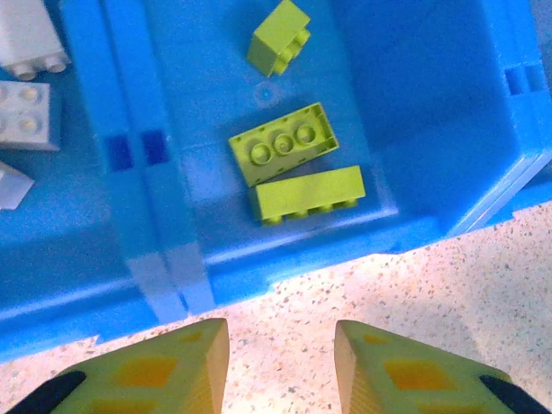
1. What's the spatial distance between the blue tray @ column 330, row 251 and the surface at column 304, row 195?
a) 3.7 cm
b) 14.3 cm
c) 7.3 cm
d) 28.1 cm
a
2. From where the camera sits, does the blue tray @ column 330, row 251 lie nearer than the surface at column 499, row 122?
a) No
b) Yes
a
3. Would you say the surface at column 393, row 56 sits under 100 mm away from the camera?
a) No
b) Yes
a
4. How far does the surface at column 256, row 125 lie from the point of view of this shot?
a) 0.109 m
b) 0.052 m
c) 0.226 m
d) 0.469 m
c
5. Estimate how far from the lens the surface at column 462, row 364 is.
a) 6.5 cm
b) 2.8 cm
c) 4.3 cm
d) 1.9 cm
a
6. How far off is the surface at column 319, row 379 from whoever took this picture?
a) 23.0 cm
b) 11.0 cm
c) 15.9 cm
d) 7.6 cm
a
